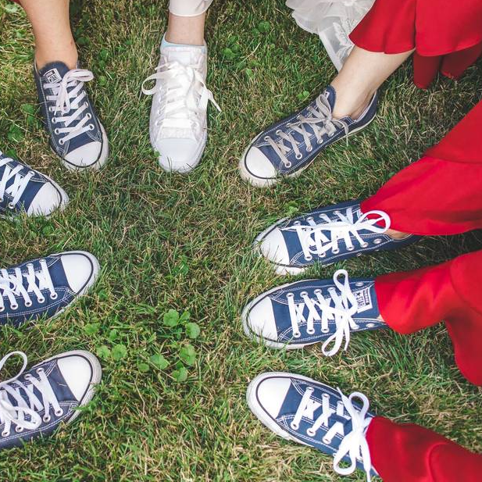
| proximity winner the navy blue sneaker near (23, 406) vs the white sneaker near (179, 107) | navy blue sneaker |
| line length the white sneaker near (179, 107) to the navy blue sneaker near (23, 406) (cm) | 48.8 |
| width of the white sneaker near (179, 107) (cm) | 10.5 |
